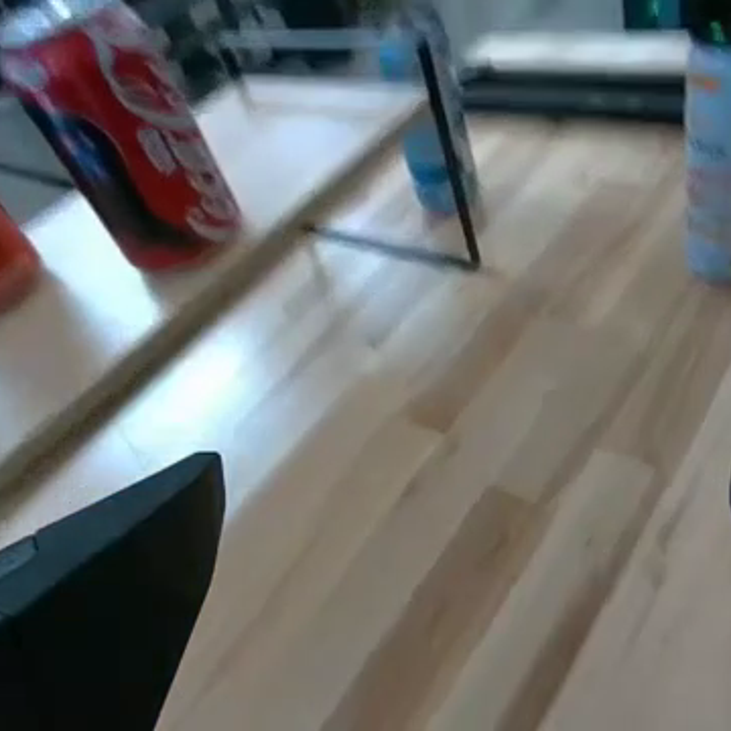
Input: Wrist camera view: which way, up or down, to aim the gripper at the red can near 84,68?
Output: up
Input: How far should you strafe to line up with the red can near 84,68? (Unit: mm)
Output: left by 149
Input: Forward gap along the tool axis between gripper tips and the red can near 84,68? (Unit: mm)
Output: 201
